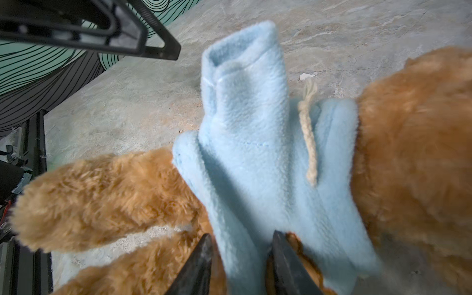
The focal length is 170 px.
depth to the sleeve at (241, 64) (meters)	0.079
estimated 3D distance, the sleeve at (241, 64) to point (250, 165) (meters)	0.047
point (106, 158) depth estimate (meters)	0.114
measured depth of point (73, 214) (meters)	0.097
